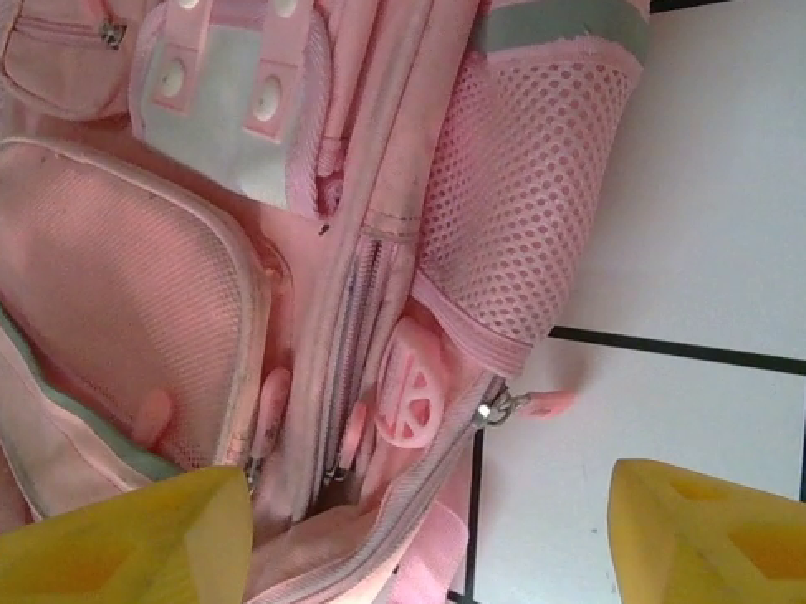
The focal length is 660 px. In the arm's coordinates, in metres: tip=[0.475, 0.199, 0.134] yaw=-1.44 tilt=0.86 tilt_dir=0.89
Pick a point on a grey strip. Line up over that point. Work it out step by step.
Grey strip: at (608, 17)
Going straight down, the gripper lands at: (685, 409)
Error right in the image ≈ 0.004 m
Error up in the image ≈ 0.095 m
Image right, in the arm's axes = (cos(yaw), sin(yaw)) = (cos(-1.44), sin(-1.44)) = (0.130, -0.991)
Image up, in the arm's axes = (-sin(yaw), cos(yaw)) = (0.991, 0.130)
Move = error right × image right + error up × image up = 0.004 × (0.130, -0.991) + 0.095 × (0.991, 0.130) = (0.095, 0.008) m
New position = tip + move = (0.475, 0.199) + (0.095, 0.008) = (0.570, 0.207) m
Length of the move = √(0.095² + 0.008²) = 0.095 m
Lined up before the move (within 0.02 m)? 0.095 ≥ 0.02, so no
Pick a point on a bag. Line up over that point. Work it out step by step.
Bag: at (307, 95)
Going straight down, the gripper lands at: (685, 409)
Error right in the image ≈ -0.084 m
Error up in the image ≈ 0.095 m
Image right, in the arm's axes = (cos(yaw), sin(yaw)) = (cos(-1.44), sin(-1.44)) = (0.130, -0.991)
Image up, in the arm's axes = (-sin(yaw), cos(yaw)) = (0.991, 0.130)
Move = error right × image right + error up × image up = -0.084 × (0.130, -0.991) + 0.095 × (0.991, 0.130) = (0.083, 0.096) m
New position = tip + move = (0.475, 0.199) + (0.083, 0.096) = (0.558, 0.295) m
Length of the move = √(0.083² + 0.096²) = 0.127 m
Lined up before the move (within 0.02 m)? 0.127 ≥ 0.02, so no
